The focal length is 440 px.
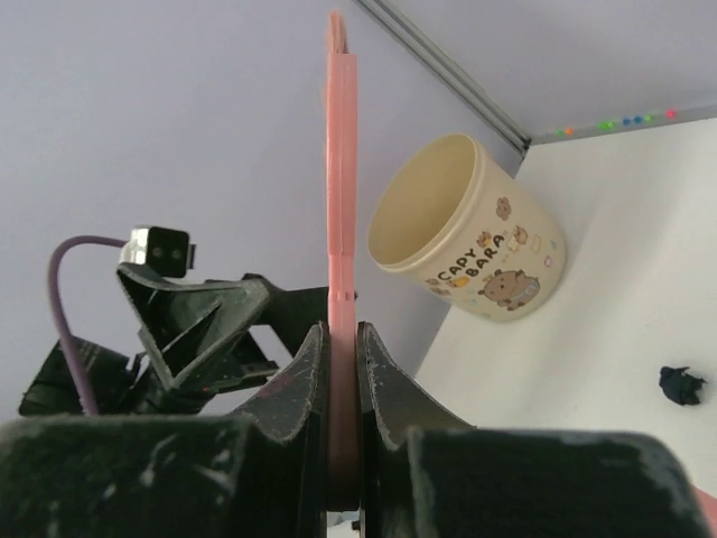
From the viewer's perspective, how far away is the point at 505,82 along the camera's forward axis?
0.831m

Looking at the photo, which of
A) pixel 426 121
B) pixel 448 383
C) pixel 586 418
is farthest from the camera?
pixel 426 121

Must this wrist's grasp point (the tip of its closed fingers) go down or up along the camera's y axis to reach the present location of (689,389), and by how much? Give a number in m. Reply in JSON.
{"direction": "down", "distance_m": 0.105}

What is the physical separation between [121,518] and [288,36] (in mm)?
826

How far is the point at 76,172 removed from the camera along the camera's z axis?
2.106ft

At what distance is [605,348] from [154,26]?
2.618 ft

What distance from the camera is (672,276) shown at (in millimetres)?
556

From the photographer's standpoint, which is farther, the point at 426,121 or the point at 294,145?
the point at 426,121

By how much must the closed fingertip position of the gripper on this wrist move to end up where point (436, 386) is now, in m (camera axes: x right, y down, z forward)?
(0.146, 0.187, 0.654)

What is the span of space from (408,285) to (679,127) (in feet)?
1.692

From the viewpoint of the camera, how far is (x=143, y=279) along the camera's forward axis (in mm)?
289

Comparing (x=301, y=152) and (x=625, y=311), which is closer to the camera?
(x=625, y=311)

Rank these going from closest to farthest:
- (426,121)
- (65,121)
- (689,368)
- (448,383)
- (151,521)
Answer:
(151,521) → (689,368) → (65,121) → (448,383) → (426,121)

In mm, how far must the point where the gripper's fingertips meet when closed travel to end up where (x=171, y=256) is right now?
273

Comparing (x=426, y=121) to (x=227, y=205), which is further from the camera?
(x=426, y=121)

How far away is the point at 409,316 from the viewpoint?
2.986ft

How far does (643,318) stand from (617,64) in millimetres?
393

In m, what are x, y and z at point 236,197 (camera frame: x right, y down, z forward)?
(-0.204, -0.126, 0.738)

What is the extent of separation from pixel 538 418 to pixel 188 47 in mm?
761

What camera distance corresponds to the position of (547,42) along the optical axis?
2.266 ft

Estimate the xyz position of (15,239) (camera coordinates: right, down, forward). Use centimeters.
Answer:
(-49.4, -4.8, 62.4)

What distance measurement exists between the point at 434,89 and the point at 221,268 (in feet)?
1.767

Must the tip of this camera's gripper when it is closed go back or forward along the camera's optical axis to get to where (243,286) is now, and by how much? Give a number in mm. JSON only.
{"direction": "forward", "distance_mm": 109}

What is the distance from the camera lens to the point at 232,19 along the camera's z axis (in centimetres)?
69.7

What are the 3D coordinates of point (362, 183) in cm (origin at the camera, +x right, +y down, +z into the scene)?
(0.7, -16.9, 83.1)

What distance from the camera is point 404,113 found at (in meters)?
0.850

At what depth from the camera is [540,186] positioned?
831 mm
